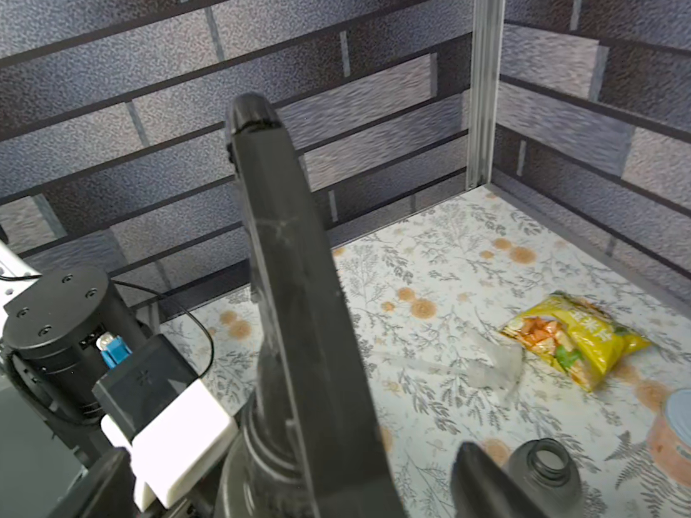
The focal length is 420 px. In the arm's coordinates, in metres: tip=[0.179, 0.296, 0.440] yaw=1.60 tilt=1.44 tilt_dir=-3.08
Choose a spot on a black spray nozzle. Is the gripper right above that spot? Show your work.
Black spray nozzle: at (288, 272)
Going straight down, the gripper lands at: (291, 469)
Offset right in the image ≈ 0.007 m
Offset up in the image ≈ 0.011 m
Image right, in the arm's axes = (cos(yaw), sin(yaw)) = (cos(1.60), sin(1.60)) = (-0.029, 1.000)
Image up, in the arm's axes = (-sin(yaw), cos(yaw)) = (-1.000, -0.029)
Move = offset right * image right + offset up * image up = 0.007 * (-0.029, 1.000) + 0.011 * (-1.000, -0.029) = (-0.011, 0.007) m
Target = tip + move = (0.179, 0.296) + (-0.011, 0.007) = (0.168, 0.303) m
Distance to move = sqrt((-0.011)^2 + 0.007^2) = 0.013 m
Lined up (within 0.02 m)? 0.013 < 0.02, so yes
